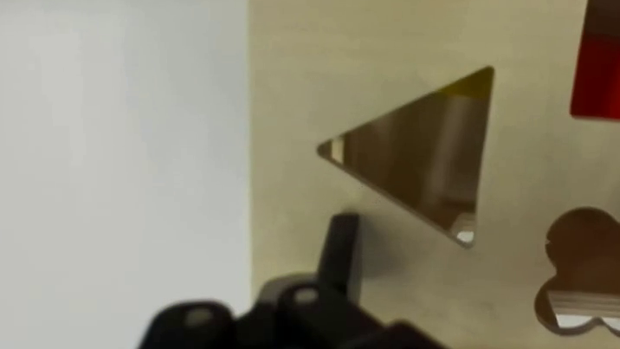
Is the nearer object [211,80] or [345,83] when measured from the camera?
[345,83]

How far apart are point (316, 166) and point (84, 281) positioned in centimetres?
22.8

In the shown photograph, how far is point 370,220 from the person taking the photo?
16.1 cm

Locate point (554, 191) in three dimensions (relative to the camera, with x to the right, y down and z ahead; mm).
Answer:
(61, 4, 151)

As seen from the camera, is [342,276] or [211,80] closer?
[342,276]

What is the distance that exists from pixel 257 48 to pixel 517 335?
0.329ft

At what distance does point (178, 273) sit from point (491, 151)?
0.730 ft

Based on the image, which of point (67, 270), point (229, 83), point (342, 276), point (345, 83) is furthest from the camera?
point (67, 270)

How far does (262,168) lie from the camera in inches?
6.34

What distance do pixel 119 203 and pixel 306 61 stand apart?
203 millimetres

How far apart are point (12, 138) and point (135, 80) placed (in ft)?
0.225

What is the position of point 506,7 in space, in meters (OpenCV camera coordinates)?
(0.044, -0.038, 0.138)

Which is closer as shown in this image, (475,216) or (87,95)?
(475,216)

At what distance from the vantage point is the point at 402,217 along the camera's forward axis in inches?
6.27

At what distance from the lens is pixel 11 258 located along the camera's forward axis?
0.348 m

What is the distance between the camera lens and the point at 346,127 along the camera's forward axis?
0.505 feet

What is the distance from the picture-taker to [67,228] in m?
0.337

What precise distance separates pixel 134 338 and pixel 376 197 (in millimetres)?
237

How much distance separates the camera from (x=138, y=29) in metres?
0.297

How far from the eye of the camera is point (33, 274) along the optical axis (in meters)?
0.350

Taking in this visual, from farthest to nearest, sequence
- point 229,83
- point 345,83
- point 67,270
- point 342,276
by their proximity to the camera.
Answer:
point 67,270, point 229,83, point 345,83, point 342,276

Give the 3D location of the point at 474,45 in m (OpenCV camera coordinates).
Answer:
(0.038, -0.030, 0.142)

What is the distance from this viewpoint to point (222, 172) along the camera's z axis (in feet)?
1.029
